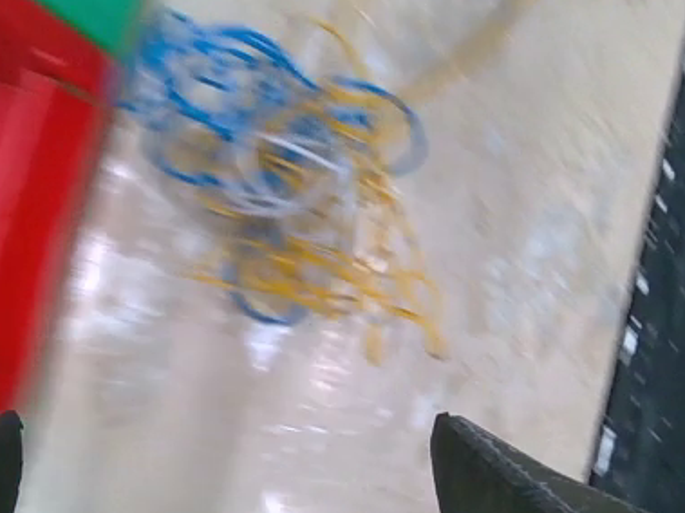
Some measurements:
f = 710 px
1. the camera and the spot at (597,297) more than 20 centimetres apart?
Yes.
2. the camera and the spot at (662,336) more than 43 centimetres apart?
No.
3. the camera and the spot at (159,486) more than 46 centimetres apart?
No.
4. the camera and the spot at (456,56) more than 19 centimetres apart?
Yes.
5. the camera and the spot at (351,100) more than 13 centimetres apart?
Yes.
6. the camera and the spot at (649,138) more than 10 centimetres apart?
Yes.
